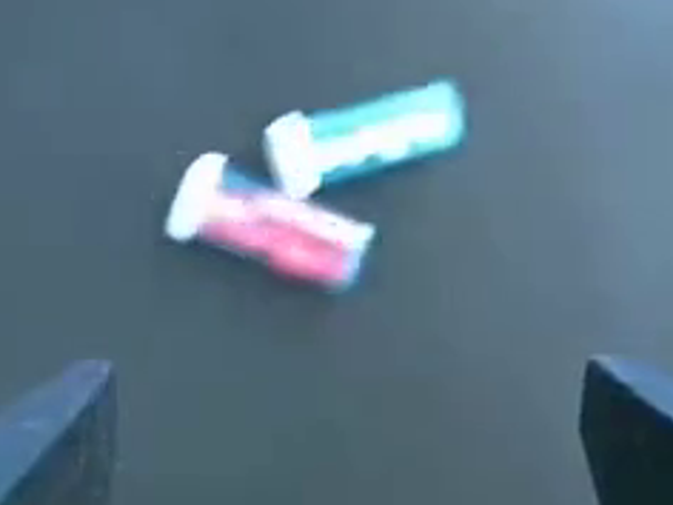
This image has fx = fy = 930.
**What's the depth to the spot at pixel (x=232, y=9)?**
approx. 34.3 centimeters

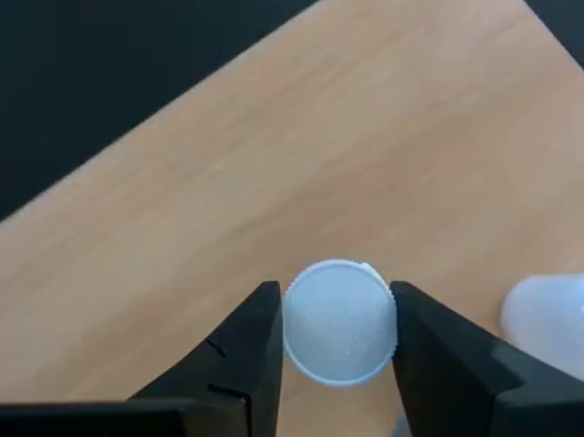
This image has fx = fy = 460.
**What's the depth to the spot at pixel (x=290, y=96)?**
approx. 17.8 centimeters

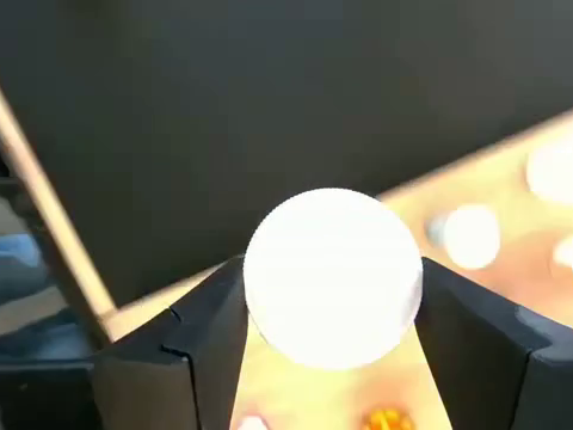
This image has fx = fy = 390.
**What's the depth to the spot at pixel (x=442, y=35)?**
approx. 28.8 centimeters

